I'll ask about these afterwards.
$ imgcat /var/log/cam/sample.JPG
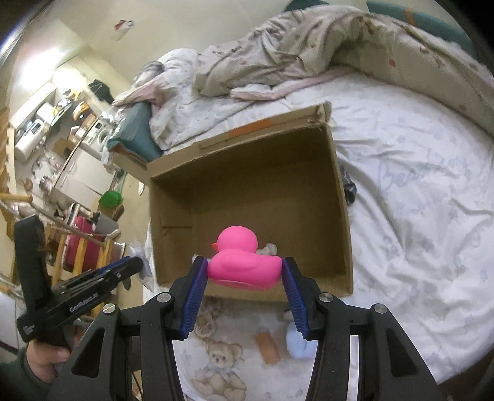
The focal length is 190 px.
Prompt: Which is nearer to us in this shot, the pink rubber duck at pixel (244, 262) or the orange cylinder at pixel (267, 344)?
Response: the pink rubber duck

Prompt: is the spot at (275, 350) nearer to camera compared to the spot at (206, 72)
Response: yes

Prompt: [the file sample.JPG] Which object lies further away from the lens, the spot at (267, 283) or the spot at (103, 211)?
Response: the spot at (103, 211)

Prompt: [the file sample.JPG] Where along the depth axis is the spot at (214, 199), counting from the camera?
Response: 356 mm

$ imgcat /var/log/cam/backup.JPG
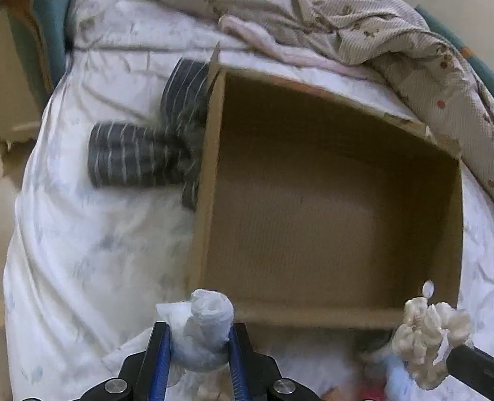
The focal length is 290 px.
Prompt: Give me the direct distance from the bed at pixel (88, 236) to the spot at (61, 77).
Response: 362 mm

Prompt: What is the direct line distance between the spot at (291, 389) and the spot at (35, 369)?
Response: 254 mm

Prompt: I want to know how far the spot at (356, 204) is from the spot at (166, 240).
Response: 228 mm

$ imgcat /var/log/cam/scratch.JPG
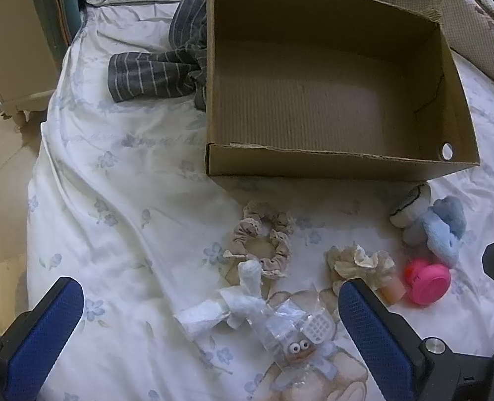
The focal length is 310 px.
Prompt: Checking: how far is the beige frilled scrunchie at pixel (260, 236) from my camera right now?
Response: 263 mm

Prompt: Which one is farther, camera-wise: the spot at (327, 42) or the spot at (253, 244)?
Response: the spot at (327, 42)

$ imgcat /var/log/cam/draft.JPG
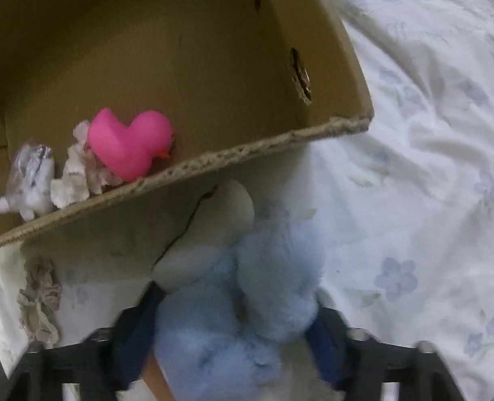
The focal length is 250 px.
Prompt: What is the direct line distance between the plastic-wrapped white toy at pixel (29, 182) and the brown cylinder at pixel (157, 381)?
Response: 180 mm

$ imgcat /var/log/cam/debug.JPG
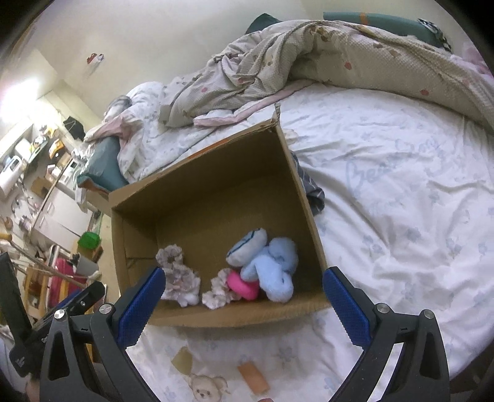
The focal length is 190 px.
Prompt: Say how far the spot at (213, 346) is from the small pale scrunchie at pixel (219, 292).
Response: 96 mm

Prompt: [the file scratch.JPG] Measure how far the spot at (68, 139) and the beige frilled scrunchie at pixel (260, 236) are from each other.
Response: 248 mm

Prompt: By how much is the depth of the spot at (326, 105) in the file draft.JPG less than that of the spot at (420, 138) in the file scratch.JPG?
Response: 289 mm

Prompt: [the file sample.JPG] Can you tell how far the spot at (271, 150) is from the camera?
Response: 240 mm

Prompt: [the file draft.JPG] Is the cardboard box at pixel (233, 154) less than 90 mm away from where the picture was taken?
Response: yes

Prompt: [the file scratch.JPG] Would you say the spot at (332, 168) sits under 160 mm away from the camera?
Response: no

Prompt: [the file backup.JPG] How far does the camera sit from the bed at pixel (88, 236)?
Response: 268 mm

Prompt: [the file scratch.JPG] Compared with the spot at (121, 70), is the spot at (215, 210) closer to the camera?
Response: yes

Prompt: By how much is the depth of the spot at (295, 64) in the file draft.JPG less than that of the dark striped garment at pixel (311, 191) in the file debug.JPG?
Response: 174 mm

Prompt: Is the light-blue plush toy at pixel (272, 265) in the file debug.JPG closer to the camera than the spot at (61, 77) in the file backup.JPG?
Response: yes

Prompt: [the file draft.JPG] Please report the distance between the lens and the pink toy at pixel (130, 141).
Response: 119 mm

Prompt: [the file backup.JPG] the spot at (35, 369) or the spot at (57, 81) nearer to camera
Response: the spot at (35, 369)

